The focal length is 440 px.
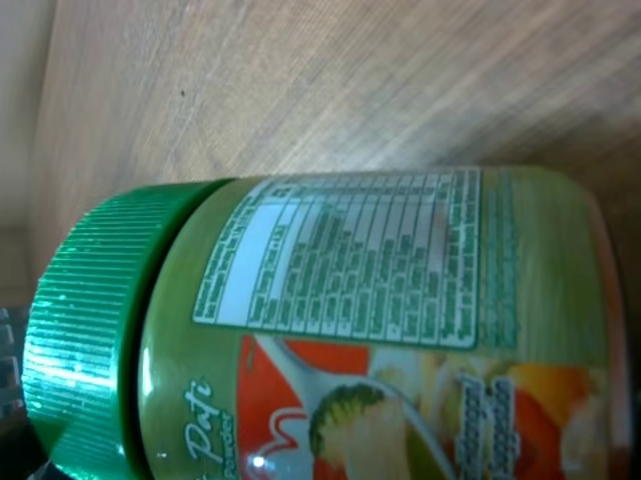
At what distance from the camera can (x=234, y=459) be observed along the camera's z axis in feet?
0.205

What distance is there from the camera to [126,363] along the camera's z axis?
6.9 cm

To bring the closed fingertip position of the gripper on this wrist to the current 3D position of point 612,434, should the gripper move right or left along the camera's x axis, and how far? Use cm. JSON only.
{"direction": "right", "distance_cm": 3.3}

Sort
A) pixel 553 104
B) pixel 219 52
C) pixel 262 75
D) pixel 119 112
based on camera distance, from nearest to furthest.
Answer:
pixel 553 104 → pixel 262 75 → pixel 219 52 → pixel 119 112

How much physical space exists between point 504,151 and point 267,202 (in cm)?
6.1

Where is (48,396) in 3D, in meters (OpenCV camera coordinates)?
(-0.045, 0.026, 0.073)

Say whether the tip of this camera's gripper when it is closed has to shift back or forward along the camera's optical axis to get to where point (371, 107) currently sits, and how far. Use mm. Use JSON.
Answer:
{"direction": "forward", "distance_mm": 39}

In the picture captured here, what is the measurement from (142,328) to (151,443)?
0.018m

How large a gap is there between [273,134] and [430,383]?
138mm

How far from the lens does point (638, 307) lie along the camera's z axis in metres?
0.084

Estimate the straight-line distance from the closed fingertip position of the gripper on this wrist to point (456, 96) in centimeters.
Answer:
8.1

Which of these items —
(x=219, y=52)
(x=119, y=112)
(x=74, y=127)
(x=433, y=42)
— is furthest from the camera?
(x=74, y=127)

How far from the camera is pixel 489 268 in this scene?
5.8cm

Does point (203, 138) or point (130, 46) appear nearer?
point (203, 138)

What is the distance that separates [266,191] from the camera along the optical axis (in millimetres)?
81

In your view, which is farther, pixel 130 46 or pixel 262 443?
pixel 130 46

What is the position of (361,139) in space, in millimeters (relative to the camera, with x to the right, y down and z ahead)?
(13, -32, 138)

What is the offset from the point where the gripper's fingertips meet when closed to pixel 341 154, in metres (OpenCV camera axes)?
(0.005, -0.063, 0.051)

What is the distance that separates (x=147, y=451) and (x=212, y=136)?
0.169 metres

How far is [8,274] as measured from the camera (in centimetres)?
72.3

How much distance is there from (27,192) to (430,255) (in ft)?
2.592

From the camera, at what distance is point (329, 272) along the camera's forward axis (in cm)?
6.5

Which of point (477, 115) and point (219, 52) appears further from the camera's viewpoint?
point (219, 52)

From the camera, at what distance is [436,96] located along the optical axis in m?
0.116

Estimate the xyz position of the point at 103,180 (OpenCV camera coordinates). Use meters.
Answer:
(-0.179, -0.049, 0.362)

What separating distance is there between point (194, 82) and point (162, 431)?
7.75 inches

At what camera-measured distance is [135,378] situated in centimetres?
6.9
